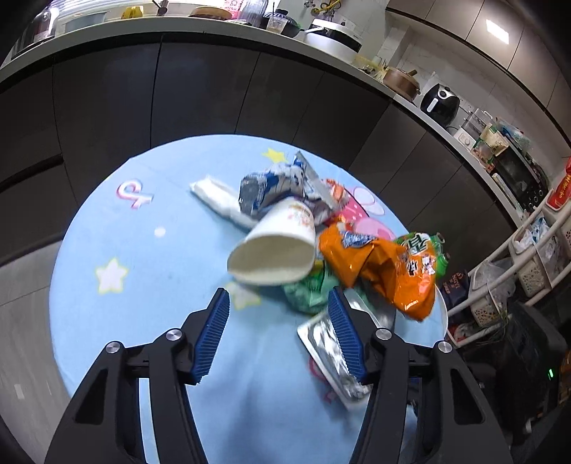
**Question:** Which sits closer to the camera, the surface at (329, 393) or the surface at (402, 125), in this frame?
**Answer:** the surface at (329, 393)

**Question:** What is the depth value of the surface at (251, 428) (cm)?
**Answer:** around 13.1 centimeters

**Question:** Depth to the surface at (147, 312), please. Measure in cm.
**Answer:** around 16.2 centimeters

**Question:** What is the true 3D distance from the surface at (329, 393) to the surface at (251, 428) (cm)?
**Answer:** around 8.2 centimeters

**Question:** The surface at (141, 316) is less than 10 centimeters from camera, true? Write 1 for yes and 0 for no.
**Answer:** 0

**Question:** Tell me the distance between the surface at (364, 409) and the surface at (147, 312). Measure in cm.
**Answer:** around 23.5 centimeters

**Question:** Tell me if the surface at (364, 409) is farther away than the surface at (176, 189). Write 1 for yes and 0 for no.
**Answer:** 0

